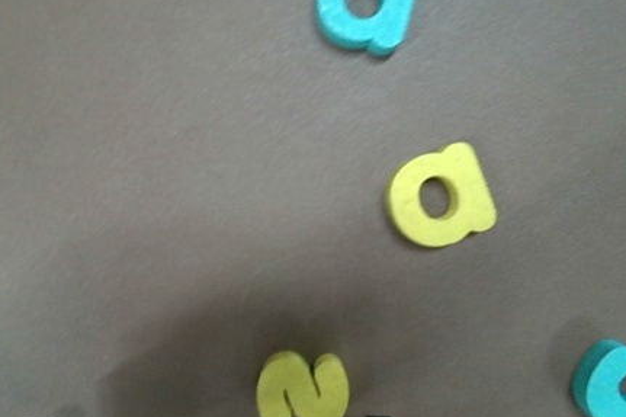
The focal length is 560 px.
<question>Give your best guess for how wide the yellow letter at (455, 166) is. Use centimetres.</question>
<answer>2.6 centimetres</answer>
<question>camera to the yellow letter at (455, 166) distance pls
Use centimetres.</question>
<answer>14.7 centimetres</answer>
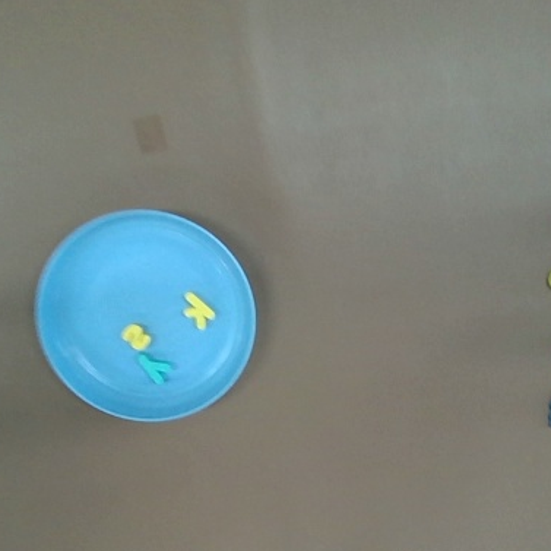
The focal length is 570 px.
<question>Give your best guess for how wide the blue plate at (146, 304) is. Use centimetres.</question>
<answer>19.9 centimetres</answer>
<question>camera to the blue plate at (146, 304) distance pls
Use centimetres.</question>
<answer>53.4 centimetres</answer>
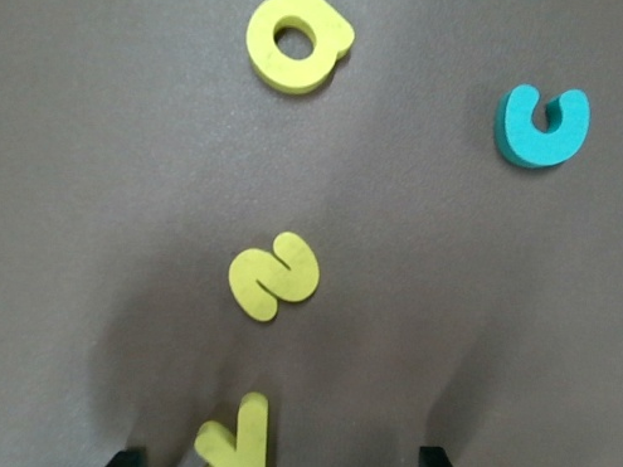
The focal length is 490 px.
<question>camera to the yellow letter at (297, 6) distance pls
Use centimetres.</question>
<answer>12.9 centimetres</answer>
